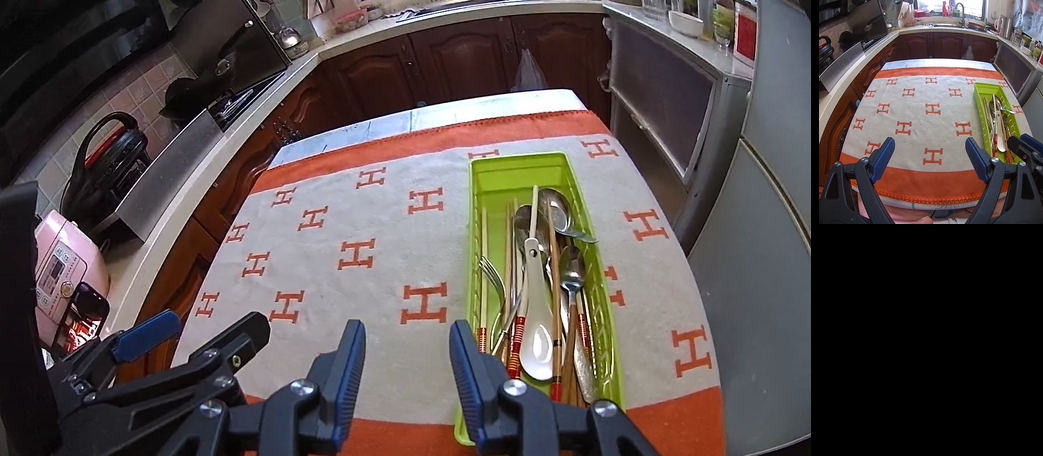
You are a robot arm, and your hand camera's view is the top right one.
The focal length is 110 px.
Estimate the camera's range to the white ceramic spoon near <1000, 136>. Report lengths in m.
0.257 meters

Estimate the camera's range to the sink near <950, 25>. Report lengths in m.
1.056 meters

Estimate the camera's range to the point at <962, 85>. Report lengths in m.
0.408 meters

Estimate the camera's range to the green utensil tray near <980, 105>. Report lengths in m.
0.296 meters

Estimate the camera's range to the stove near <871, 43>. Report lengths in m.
0.623 meters

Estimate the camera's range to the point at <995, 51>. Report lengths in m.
0.907 meters

